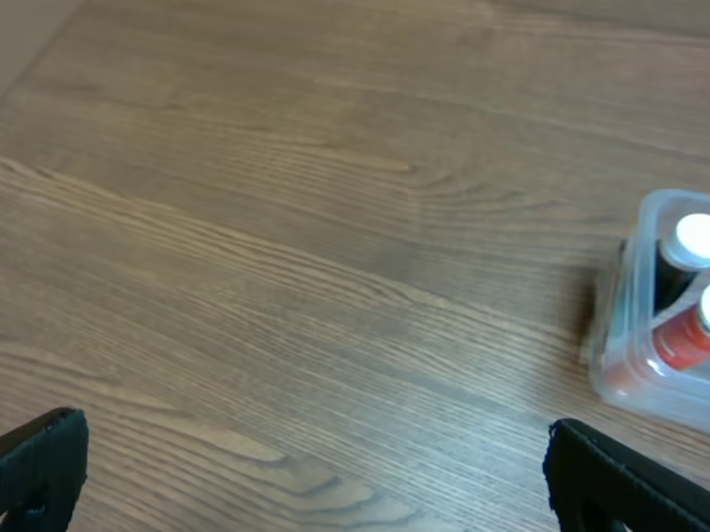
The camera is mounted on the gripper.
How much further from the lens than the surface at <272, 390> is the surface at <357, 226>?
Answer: I'd say 6.6 centimeters.
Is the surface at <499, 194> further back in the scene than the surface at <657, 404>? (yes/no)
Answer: Yes
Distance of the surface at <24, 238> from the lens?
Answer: It's 43.2 centimeters away.
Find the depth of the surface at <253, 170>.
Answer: It's about 46.2 centimeters away.
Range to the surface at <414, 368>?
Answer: Looks like 37.5 centimeters.
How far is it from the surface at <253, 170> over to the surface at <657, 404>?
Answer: Around 37.3 centimeters.
